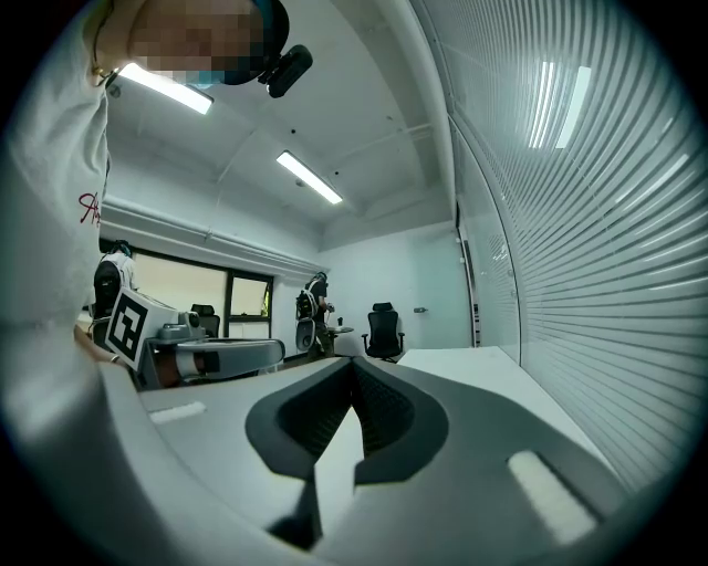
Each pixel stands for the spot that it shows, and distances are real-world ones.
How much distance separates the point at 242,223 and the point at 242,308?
1.623 metres

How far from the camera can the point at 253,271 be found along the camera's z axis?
303.5 cm

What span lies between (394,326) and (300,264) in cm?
223.4

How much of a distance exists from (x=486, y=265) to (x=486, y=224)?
34.9cm

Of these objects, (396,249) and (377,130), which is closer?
(377,130)

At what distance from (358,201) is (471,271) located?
9.167 feet

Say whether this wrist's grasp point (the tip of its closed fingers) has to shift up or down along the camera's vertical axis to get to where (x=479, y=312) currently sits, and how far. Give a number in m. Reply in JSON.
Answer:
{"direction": "down", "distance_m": 0.291}

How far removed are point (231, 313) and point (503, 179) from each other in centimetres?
385.2

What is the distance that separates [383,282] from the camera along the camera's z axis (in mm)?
3262

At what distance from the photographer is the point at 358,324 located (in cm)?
337.0

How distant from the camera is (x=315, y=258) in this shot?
4206mm

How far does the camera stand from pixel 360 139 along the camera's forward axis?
2.144m

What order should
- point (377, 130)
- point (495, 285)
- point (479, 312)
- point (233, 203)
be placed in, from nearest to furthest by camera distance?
point (495, 285), point (479, 312), point (377, 130), point (233, 203)

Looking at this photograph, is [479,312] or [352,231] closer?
[479,312]

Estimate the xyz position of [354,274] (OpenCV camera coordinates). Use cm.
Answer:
(-8.9, -11.5, 363.0)

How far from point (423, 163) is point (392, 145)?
2.388 ft

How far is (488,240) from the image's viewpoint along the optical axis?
38.92 inches

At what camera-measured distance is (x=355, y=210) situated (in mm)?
3581

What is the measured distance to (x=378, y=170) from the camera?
282.4cm

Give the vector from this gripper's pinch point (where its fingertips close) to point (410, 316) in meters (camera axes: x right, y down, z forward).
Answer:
(0.935, 0.600, 2.778)

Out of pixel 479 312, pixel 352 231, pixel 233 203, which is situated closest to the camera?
pixel 479 312

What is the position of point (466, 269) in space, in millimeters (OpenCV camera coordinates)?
(1799, -182, 2541)

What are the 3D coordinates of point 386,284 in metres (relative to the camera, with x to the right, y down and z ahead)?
(0.540, 0.090, 3.218)

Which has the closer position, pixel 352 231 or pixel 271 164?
pixel 271 164

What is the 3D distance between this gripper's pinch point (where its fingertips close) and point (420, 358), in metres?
1.020

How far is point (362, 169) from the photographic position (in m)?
2.780

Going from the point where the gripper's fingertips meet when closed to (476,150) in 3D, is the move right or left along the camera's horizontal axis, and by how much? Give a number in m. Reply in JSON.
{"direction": "right", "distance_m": 0.695}
